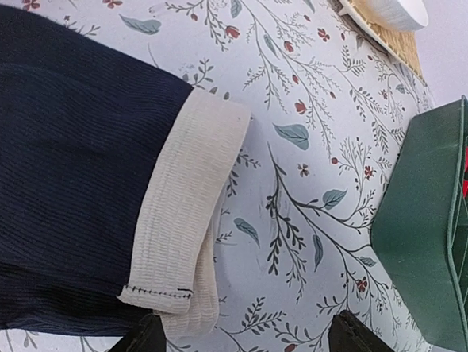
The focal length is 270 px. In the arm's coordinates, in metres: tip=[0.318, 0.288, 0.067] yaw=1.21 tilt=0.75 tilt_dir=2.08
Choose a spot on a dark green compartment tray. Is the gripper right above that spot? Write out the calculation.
Dark green compartment tray: at (437, 260)
Going straight down, the gripper lands at: (204, 299)
Error right in the picture ≈ 0.171 m
Error up in the picture ≈ 0.001 m
Picture right, in the arm's axes = (cos(yaw), sin(yaw)) = (cos(1.21), sin(1.21)) = (0.353, 0.936)
Picture up, in the arm's axes = (-sin(yaw), cos(yaw)) = (-0.936, 0.353)
Move = error right * picture right + error up * picture up = 0.171 * (0.353, 0.936) + 0.001 * (-0.936, 0.353) = (0.059, 0.160) m
Goal = tip + move = (0.318, 0.288) + (0.059, 0.160) = (0.377, 0.448) m
Length of the move = sqrt(0.059^2 + 0.160^2) = 0.171 m
Lined up (within 0.02 m)? 0.171 >= 0.02, so no
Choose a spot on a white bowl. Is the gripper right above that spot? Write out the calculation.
White bowl: at (398, 15)
Going straight down, the gripper lands at: (204, 299)
Error right in the picture ≈ 0.197 m
Error up in the picture ≈ 0.249 m
Picture right, in the arm's axes = (cos(yaw), sin(yaw)) = (cos(1.21), sin(1.21)) = (0.353, 0.936)
Picture up, in the arm's axes = (-sin(yaw), cos(yaw)) = (-0.936, 0.353)
Move = error right * picture right + error up * picture up = 0.197 * (0.353, 0.936) + 0.249 * (-0.936, 0.353) = (-0.164, 0.272) m
Goal = tip + move = (0.318, 0.288) + (-0.164, 0.272) = (0.154, 0.560) m
Length of the move = sqrt((-0.164)^2 + 0.272^2) = 0.318 m
Lined up (within 0.02 m)? 0.318 >= 0.02, so no
